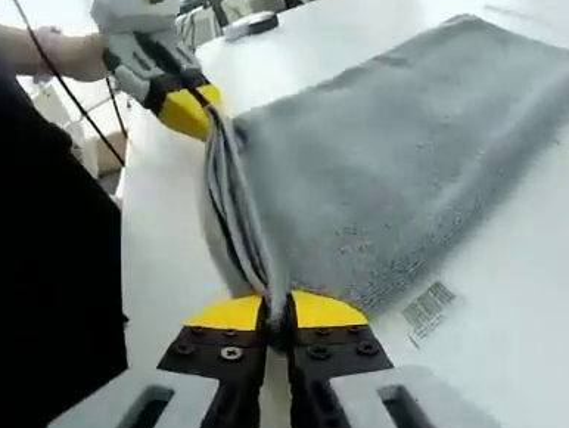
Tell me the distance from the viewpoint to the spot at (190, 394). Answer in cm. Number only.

5.9

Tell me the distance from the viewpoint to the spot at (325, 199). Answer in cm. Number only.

16.2

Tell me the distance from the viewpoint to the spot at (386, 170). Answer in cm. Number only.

16.3

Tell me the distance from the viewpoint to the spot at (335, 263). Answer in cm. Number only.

13.6

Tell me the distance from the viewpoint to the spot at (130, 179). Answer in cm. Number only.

27.7

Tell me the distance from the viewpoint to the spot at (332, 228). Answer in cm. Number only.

14.9

